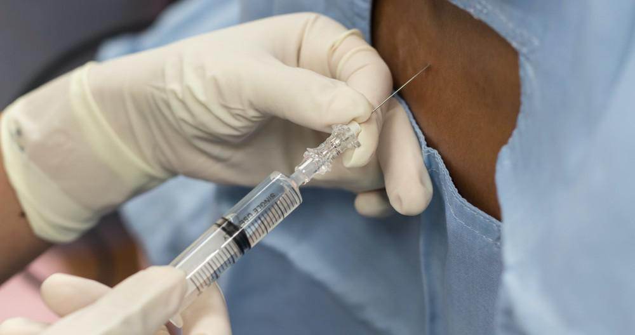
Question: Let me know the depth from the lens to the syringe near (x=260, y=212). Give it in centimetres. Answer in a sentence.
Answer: Relative to the camera, the syringe near (x=260, y=212) sits at a depth of 40.8 cm.

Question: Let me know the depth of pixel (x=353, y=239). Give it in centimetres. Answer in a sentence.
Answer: Relative to the camera, pixel (x=353, y=239) sits at a depth of 46.9 cm.

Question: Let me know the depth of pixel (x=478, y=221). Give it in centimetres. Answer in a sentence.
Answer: Relative to the camera, pixel (x=478, y=221) sits at a depth of 37.6 cm.

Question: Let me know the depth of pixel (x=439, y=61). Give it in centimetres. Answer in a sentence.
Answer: Relative to the camera, pixel (x=439, y=61) sits at a depth of 38.8 cm.

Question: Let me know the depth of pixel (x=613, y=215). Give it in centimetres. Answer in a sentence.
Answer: Relative to the camera, pixel (x=613, y=215) sits at a depth of 30.4 cm.

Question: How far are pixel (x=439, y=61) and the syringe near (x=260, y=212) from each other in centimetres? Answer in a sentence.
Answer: The distance from pixel (x=439, y=61) to the syringe near (x=260, y=212) is 10.3 cm.

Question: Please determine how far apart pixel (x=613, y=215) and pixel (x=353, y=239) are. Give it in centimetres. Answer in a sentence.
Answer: The actual distance between pixel (x=613, y=215) and pixel (x=353, y=239) is close to 18.4 cm.

